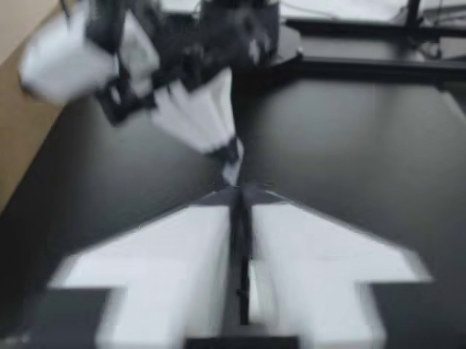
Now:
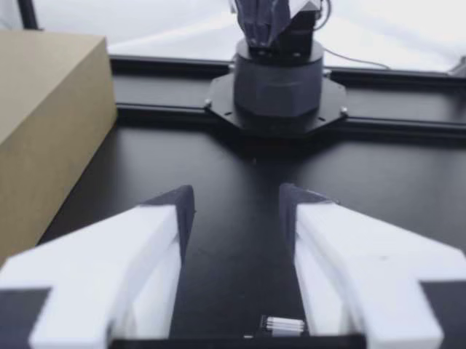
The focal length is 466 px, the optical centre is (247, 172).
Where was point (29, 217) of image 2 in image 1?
[25, 136]
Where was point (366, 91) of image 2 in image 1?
[318, 37]
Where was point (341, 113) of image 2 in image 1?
[297, 53]
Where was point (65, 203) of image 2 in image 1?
[52, 130]
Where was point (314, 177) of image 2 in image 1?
[275, 106]
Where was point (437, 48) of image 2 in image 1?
[380, 1]
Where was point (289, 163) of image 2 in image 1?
[253, 96]
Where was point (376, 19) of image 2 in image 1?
out of view
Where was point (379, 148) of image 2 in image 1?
[331, 83]
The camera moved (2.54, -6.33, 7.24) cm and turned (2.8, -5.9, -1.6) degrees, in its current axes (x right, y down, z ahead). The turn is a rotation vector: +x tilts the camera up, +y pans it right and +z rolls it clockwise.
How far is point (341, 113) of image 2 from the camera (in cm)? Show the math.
Match in image 1: (297, 53)
Lens distortion: small
Corrected for the turn = (297, 53) rotated by (-2.8, 5.9, 1.6) degrees = (348, 77)
Disparity in y = 77 - 113 = -36 px
Pixels from centre = 77 - 172 = -95 px
Depth = (focal length * move down - pixels from centre * move ahead) / disparity = (466 * (-6.33) - (-95) * 7.24) / (-36) = (-2949.78 - (-687.8)) / (-36) = -2261.98 / (-36) = 62.8 cm
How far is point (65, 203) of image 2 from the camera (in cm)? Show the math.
Match in image 1: (52, 130)
Lens distortion: small
Corrected for the turn = (52, 130) rotated by (-2.8, 5.9, 1.6) degrees = (108, 149)
Disparity in y = 149 - 203 = -54 px
Pixels from centre = 149 - 172 = -23 px
Depth = (focal length * move down - pixels from centre * move ahead) / disparity = (466 * (-6.33) - (-23) * 7.24) / (-54) = (-2949.78 - (-166.52)) / (-54) = -2783.26 / (-54) = 51.5 cm
